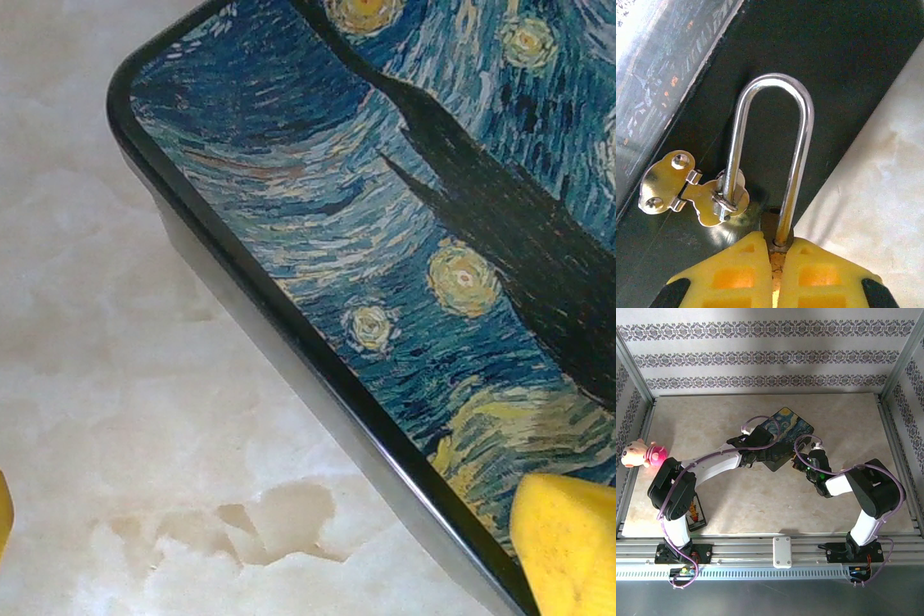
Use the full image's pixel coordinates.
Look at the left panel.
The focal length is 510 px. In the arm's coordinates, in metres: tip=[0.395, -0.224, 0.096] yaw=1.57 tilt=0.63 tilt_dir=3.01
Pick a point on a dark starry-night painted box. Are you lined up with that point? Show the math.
Dark starry-night painted box: at (471, 257)
Spot straight below the gripper: (238, 450)
Error right in the image ≈ 0.048 m
Error up in the image ≈ 0.049 m
Image right, in the arm's axes = (cos(yaw), sin(yaw)) = (cos(1.57), sin(1.57)) = (0.001, 1.000)
Image up, in the arm's axes = (-sin(yaw), cos(yaw)) = (-1.000, 0.001)
Move = error right * image right + error up * image up = 0.048 * (0.001, 1.000) + 0.049 * (-1.000, 0.001) = (-0.049, 0.048) m
Goal = tip + move = (0.395, -0.224) + (-0.049, 0.048) = (0.346, -0.176) m
Distance to move = sqrt((-0.049)^2 + 0.048^2) = 0.069 m
Lined up (within 0.02 m)? 0.069 >= 0.02, so no
